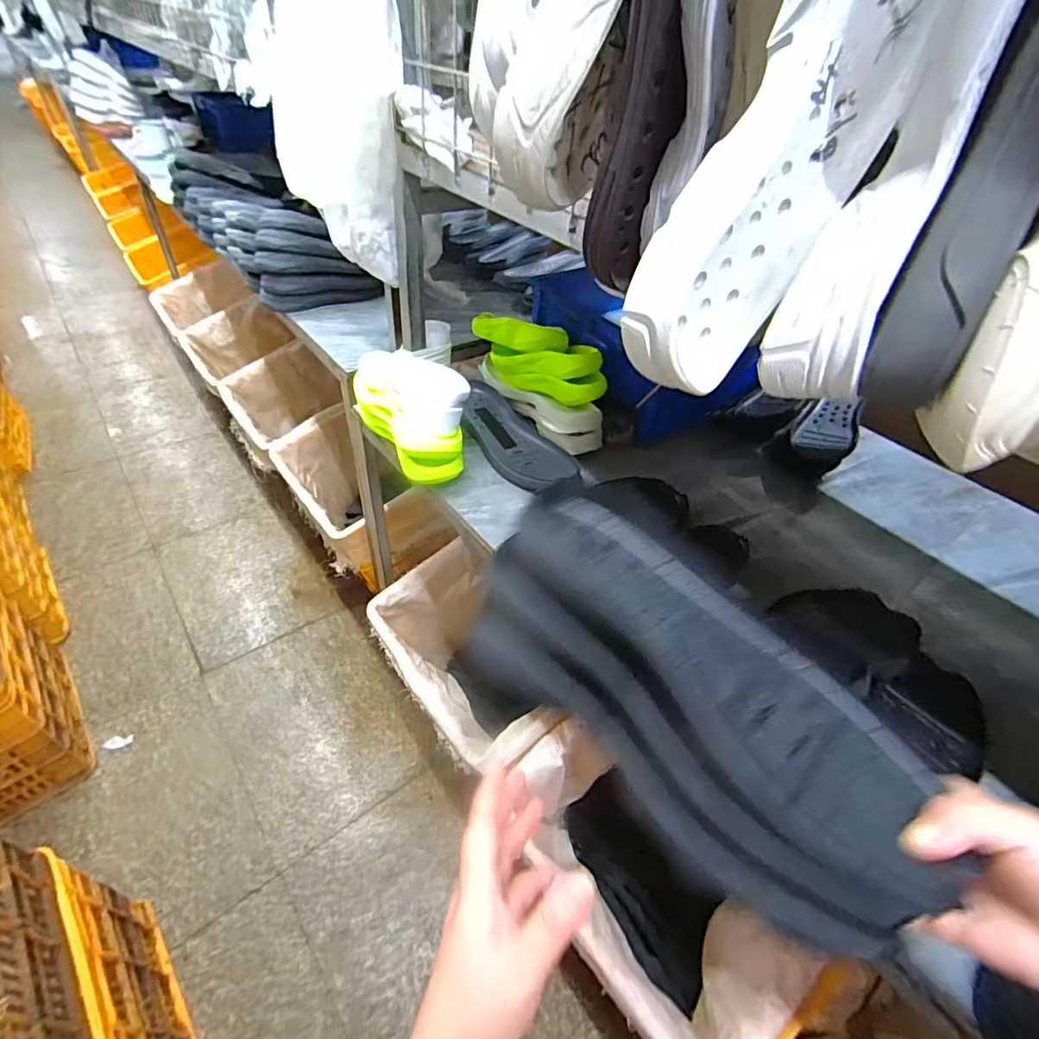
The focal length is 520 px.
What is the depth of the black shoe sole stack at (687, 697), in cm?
32.3
